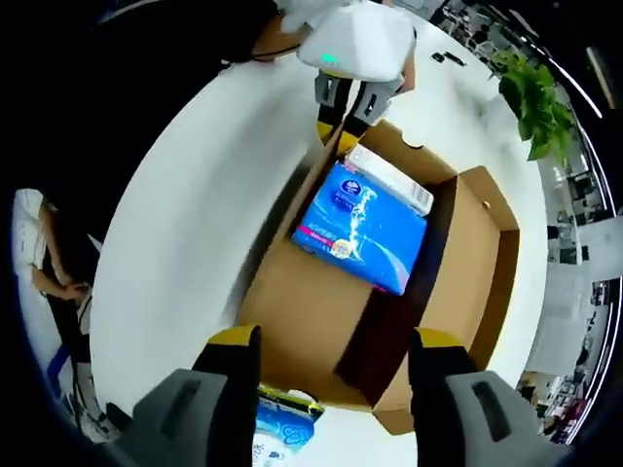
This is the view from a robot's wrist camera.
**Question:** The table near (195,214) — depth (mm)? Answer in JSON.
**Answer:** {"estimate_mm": 223}

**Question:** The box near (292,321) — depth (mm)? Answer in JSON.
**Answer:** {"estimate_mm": 228}

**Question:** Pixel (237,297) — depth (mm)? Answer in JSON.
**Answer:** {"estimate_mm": 222}

